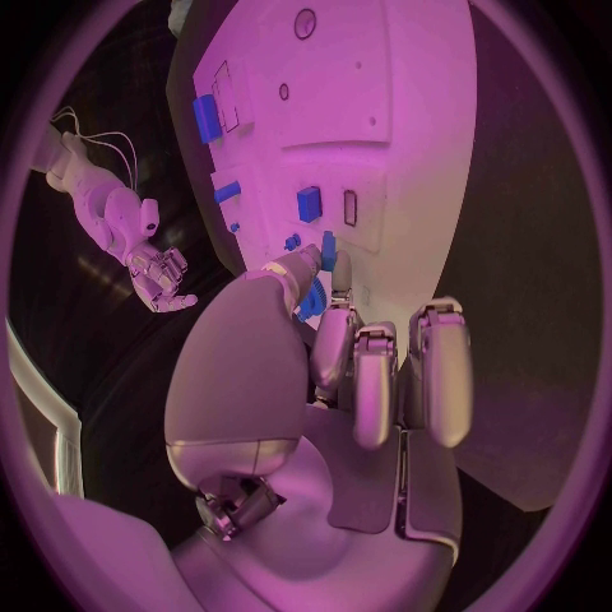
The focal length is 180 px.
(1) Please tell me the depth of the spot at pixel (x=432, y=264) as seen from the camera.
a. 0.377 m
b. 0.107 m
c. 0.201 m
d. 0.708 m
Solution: b
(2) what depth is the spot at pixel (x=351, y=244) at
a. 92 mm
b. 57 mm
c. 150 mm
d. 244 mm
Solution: c
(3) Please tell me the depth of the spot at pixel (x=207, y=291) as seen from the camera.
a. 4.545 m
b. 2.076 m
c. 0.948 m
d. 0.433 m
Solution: c
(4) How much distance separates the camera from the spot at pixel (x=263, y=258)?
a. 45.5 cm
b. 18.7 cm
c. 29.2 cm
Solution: c
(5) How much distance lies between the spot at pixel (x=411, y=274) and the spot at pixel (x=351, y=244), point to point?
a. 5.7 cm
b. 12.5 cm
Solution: a
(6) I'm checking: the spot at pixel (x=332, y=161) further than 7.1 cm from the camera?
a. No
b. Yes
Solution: b
